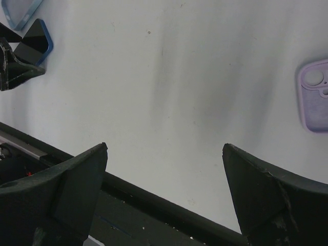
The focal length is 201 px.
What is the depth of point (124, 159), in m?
0.35
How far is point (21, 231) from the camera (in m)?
0.07
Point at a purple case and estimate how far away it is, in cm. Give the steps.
Pixel: (315, 94)
Edges: (312, 62), (312, 131)
Size in the image = 131 − 62 = 69 px
Actual size ≈ 7.2 cm
Depth = focal length × actual size ÷ size in the image = 201 × 7.2 ÷ 69 = 21.0 cm
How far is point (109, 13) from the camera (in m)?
0.31
